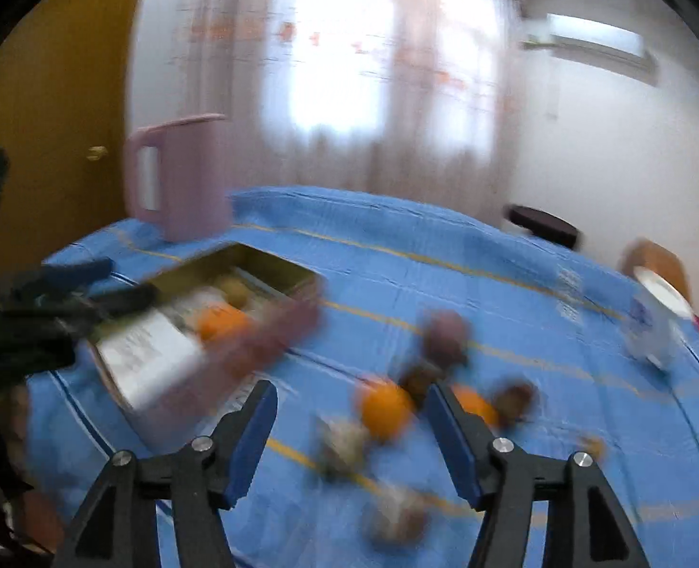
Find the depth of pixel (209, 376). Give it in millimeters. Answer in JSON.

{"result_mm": 171}

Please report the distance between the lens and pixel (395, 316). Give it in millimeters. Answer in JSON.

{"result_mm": 288}

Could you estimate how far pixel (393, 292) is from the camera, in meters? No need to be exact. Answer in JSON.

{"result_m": 0.33}

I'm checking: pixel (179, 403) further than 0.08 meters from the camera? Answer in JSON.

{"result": true}

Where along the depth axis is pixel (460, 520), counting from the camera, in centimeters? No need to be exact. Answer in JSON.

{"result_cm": 12}

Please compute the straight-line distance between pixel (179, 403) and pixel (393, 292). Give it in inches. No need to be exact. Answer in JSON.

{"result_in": 10}

